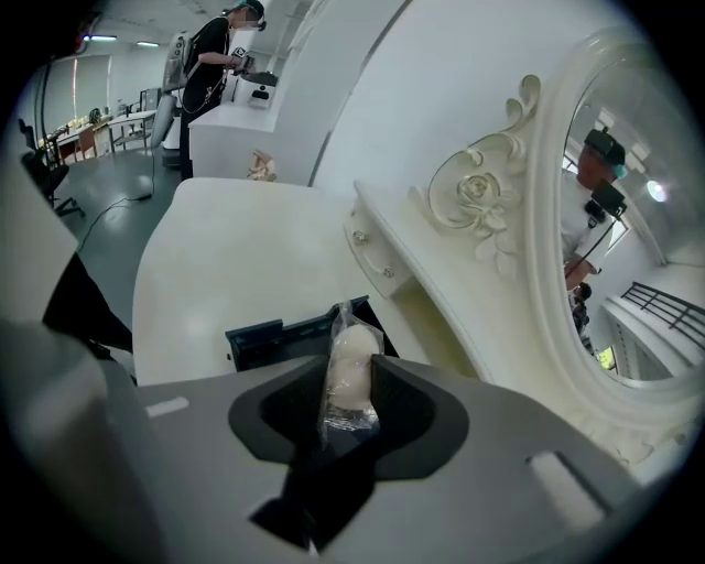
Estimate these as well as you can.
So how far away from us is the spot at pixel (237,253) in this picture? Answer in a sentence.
The camera is separated from the spot at pixel (237,253) by 19.7 cm.

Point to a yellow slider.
I'd need a view that shows the yellow slider, and this one doesn't.

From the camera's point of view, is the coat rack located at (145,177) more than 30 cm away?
I don't see the coat rack anywhere in the frame.

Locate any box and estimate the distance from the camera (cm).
(264,337), 13.3 cm

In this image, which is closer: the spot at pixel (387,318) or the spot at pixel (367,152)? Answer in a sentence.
The spot at pixel (387,318) and the spot at pixel (367,152) differ in depth, and the closer of them is the spot at pixel (387,318).

